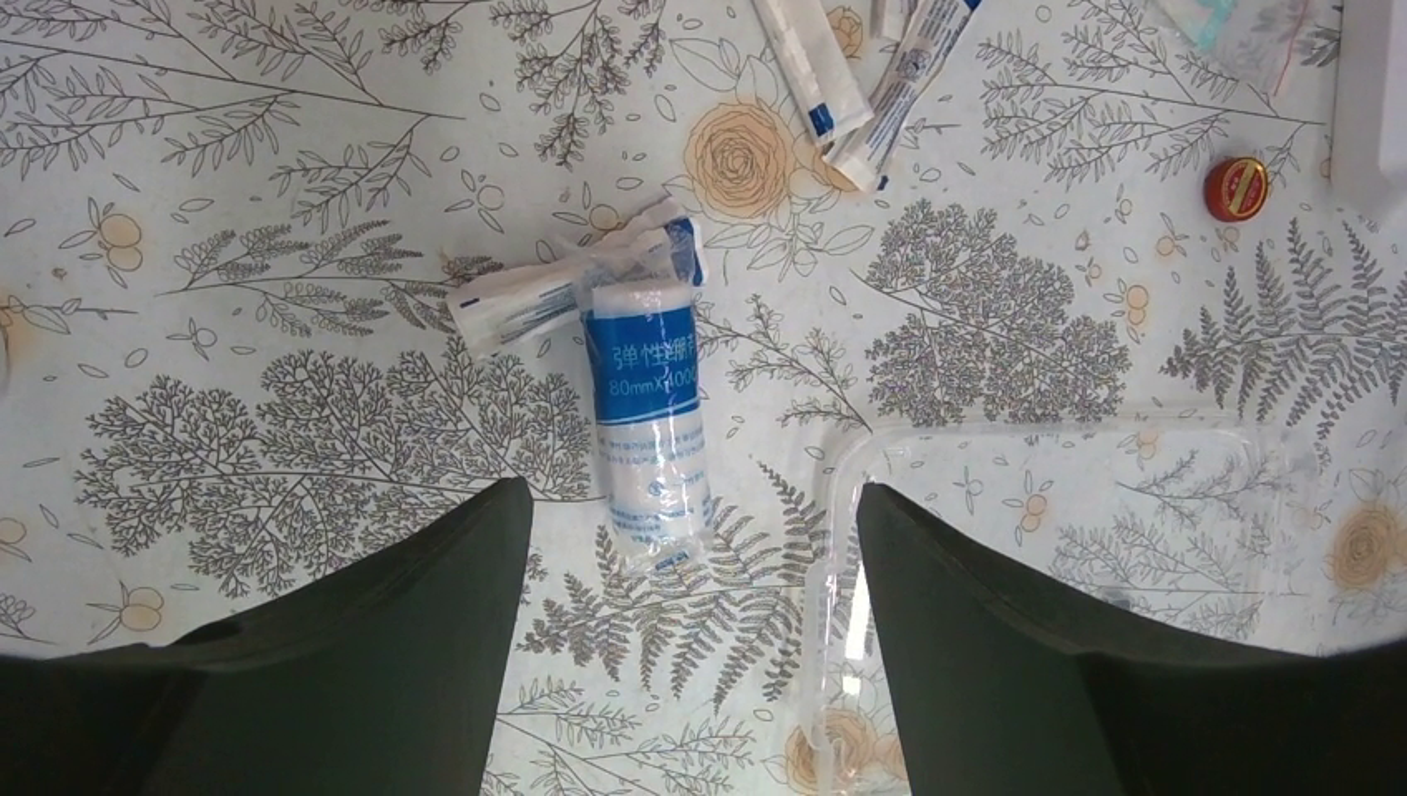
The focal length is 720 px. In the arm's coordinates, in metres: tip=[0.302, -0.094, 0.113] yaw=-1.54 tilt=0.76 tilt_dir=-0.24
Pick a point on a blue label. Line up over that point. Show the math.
Blue label: pixel (642, 347)
Where the gripper would land: (640, 431)
Offset right in the image ≈ 0.000 m
Offset up in the image ≈ 0.026 m
Image right, in the arm's axes = (cos(yaw), sin(yaw)) = (cos(-1.54), sin(-1.54)) = (0.031, -1.000)
Image up, in the arm's axes = (-sin(yaw), cos(yaw)) = (1.000, 0.031)
Move = offset right * image right + offset up * image up = 0.000 * (0.031, -1.000) + 0.026 * (1.000, 0.031) = (0.026, 0.001) m
New position = tip + move = (0.302, -0.094) + (0.026, 0.001) = (0.328, -0.093) m
Length of the move = sqrt(0.026^2 + 0.001^2) = 0.026 m
Lined up before moving (within 0.02 m)? 0.026 >= 0.02, so no
